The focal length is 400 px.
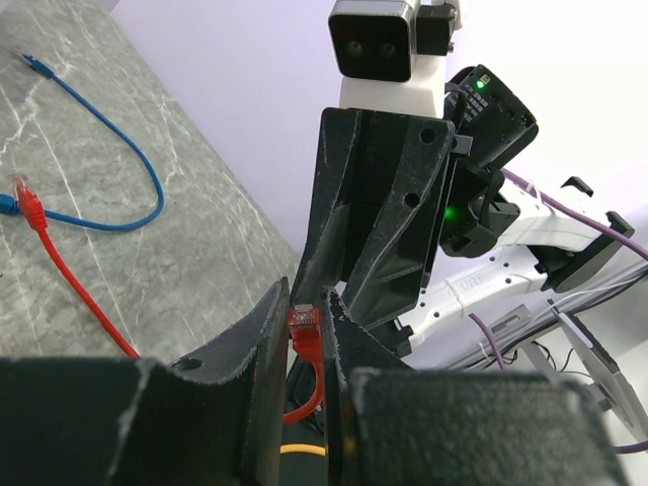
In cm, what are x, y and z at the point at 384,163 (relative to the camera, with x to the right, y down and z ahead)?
(3.3, -4.4, 21.3)

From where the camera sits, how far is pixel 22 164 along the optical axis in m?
0.367

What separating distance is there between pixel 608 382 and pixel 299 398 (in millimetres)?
526

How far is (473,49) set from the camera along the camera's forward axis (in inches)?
26.82

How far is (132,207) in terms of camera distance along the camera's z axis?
46.5 centimetres

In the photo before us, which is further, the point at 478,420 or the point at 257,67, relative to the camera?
the point at 257,67

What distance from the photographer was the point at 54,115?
44.4 centimetres

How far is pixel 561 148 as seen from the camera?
696mm

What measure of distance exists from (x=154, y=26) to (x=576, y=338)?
3.195ft

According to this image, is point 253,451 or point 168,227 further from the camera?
point 168,227

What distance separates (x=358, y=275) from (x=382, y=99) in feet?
0.348

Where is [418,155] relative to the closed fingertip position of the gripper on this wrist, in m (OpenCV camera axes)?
(0.052, -0.061, 0.041)

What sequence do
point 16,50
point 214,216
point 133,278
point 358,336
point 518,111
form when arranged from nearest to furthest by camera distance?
point 358,336, point 518,111, point 133,278, point 16,50, point 214,216

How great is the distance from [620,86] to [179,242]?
742 mm

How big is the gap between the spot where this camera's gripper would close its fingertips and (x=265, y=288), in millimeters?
474

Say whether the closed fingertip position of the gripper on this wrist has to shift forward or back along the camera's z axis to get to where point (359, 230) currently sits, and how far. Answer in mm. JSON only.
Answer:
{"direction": "forward", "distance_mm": 72}

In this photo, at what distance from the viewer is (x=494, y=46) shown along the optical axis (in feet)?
2.211

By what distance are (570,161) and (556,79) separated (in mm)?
143

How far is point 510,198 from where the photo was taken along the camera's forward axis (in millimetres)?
366

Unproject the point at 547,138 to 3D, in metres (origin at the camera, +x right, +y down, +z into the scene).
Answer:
(0.397, -0.190, 0.695)

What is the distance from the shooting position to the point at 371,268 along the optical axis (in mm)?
178

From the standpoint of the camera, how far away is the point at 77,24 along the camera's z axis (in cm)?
62.1

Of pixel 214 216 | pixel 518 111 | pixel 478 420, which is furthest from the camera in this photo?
pixel 214 216

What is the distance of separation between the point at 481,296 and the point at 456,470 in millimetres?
510

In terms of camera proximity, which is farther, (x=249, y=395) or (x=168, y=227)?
(x=168, y=227)

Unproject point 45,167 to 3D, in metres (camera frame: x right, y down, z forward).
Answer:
(-0.275, -0.077, 0.389)

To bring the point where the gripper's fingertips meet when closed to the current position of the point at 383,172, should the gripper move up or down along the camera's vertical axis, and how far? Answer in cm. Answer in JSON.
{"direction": "up", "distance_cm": 5.7}
